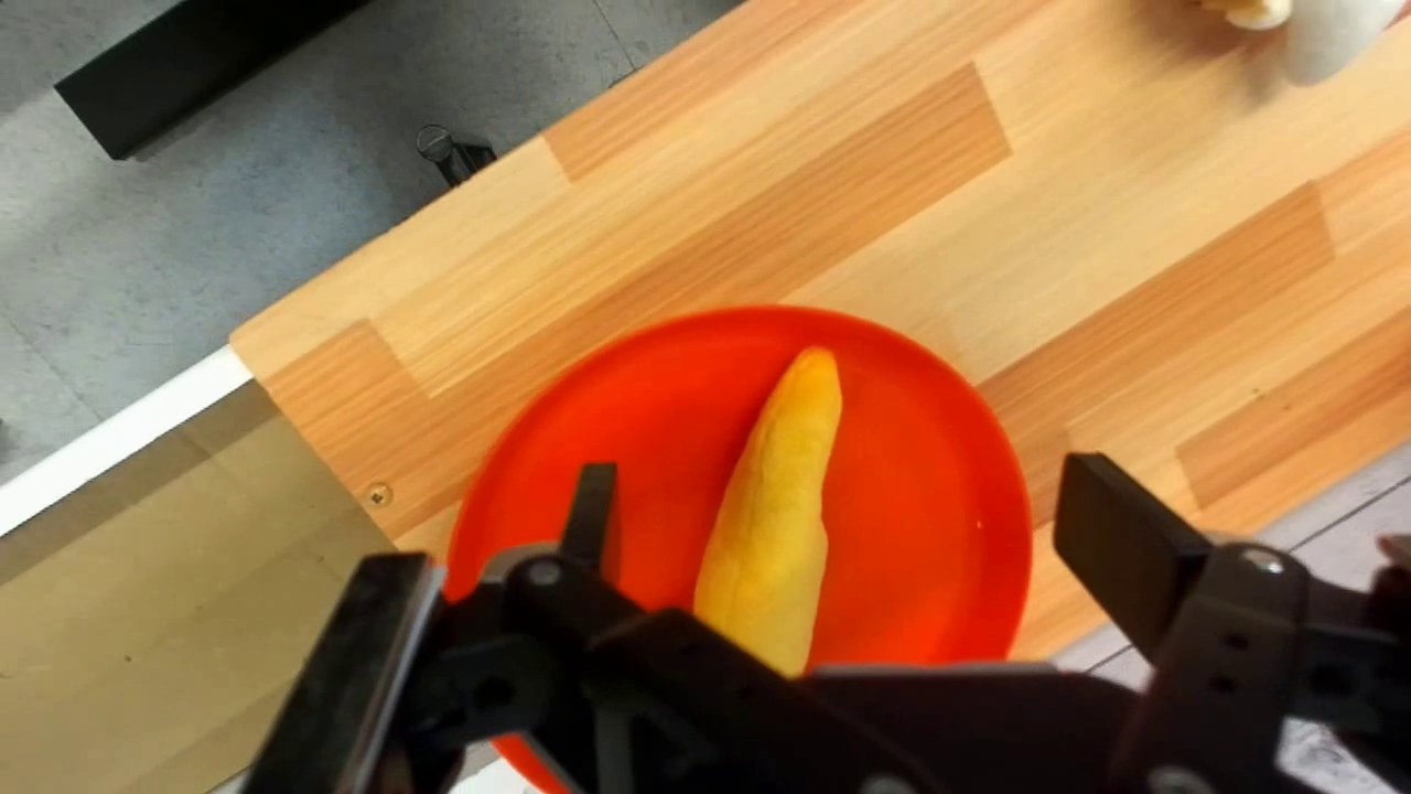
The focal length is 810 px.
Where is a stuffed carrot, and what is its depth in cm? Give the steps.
Location: (777, 507)
Edge pixels: (723, 496), (821, 514)
Size in the image = √((821 - 723)² + (514 - 496)²) = 100 px
Real size ≈ 3.0 cm
Distance = focal length · real size / size in the image = 810 · 3.0 / 100 = 24.3 cm
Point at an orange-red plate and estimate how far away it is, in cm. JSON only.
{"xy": [926, 529], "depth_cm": 27.2}
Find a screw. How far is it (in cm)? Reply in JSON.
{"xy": [378, 496], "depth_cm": 24.5}
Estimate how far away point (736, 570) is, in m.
0.235
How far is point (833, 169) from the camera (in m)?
0.237
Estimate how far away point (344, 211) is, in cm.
76.6
